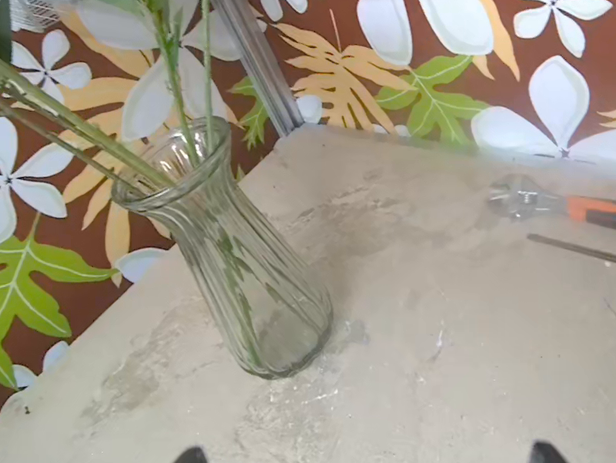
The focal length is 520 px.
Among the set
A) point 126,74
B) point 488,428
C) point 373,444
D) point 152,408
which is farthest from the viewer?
point 126,74

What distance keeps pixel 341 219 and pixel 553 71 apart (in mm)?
281

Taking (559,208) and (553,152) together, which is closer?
(559,208)

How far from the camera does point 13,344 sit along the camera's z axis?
2.331 ft

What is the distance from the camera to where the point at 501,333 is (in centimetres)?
42.4

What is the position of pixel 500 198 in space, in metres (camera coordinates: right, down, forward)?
(0.203, -0.033, 0.521)

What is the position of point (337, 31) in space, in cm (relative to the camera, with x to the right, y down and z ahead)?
(4.3, -25.2, 67.3)

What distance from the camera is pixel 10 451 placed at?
23.78 inches

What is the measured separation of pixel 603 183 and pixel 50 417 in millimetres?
620

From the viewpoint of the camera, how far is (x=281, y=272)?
457mm

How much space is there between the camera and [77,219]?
722mm

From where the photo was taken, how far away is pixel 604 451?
1.095ft

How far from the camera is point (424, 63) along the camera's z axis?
60.6 cm

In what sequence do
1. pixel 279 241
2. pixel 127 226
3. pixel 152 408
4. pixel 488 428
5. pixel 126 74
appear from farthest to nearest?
pixel 127 226, pixel 126 74, pixel 152 408, pixel 279 241, pixel 488 428

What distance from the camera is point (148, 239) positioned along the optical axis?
0.79m

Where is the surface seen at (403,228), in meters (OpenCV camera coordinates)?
(0.107, -0.005, 0.562)

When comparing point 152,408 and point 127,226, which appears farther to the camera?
point 127,226

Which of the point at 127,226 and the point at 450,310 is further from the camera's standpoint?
the point at 127,226

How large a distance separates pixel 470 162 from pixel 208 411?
1.218 feet

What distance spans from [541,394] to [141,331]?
453 millimetres

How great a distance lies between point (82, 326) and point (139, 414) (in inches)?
10.03

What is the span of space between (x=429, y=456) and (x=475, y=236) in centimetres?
20.6

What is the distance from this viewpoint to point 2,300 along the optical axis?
0.69m
